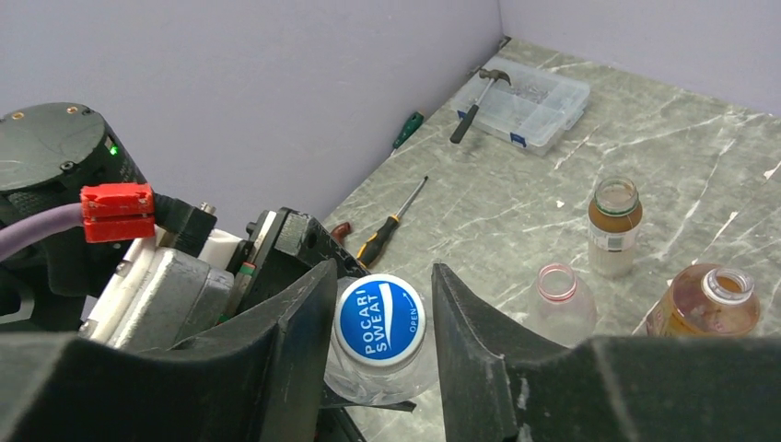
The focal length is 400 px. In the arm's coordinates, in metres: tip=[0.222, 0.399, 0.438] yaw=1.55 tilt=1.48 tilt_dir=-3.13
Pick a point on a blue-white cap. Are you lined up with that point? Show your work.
Blue-white cap: pixel (380, 313)
Going straight down, the gripper lands at: (538, 423)
Error right in the image: about 0.006 m (measured parallel to the ground, though from here the point appears left of the landing spot)
Error up in the image: about -0.023 m (measured parallel to the ground, though from here the point appears above the landing spot)
Image right, in the arm's axes = (cos(yaw), sin(yaw)) = (cos(1.55), sin(1.55)) = (0.021, 1.000)
Image up, in the arm's axes = (-sin(yaw), cos(yaw)) = (-1.000, 0.021)
Move = error right * image right + error up * image up = 0.006 * (0.021, 1.000) + (-0.023) * (-1.000, 0.021) = (0.023, 0.006) m
Goal = tip + move = (0.222, 0.399) + (0.023, 0.006) = (0.245, 0.405) m
Distance to move = sqrt(0.023^2 + 0.006^2) = 0.024 m
Lined up (within 0.02 m)? 0.024 >= 0.02, so no
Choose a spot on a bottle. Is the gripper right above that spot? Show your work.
Bottle: pixel (708, 304)
Going straight down, the gripper lands at: (538, 423)
Error right in the image: about 0.171 m
Error up in the image: about 0.061 m
Image right, in the arm's axes = (cos(yaw), sin(yaw)) = (cos(1.55), sin(1.55)) = (0.021, 1.000)
Image up, in the arm's axes = (-sin(yaw), cos(yaw)) = (-1.000, 0.021)
Move = error right * image right + error up * image up = 0.171 * (0.021, 1.000) + 0.061 * (-1.000, 0.021) = (-0.057, 0.172) m
Goal = tip + move = (0.222, 0.399) + (-0.057, 0.172) = (0.165, 0.571) m
Distance to move = sqrt((-0.057)^2 + 0.172^2) = 0.181 m
Lined up (within 0.02 m)? 0.181 >= 0.02, so no
